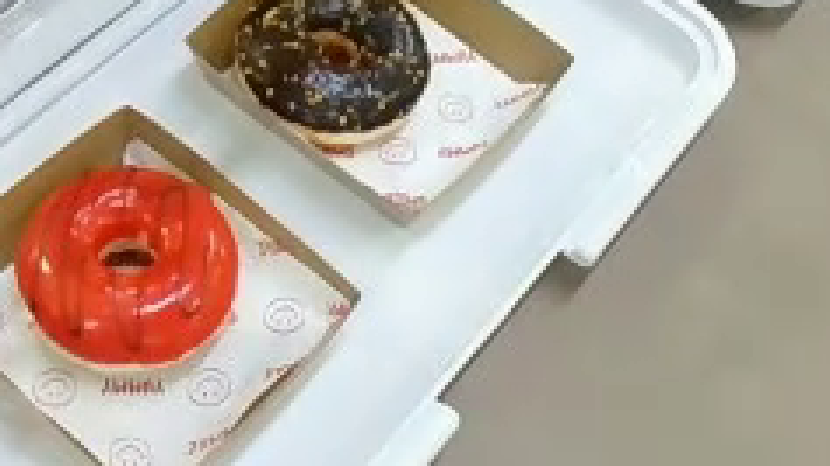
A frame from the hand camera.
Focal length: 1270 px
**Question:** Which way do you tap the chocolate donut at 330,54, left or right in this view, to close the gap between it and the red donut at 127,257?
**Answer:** left

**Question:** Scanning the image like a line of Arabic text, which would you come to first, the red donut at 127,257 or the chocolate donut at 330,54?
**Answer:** the chocolate donut

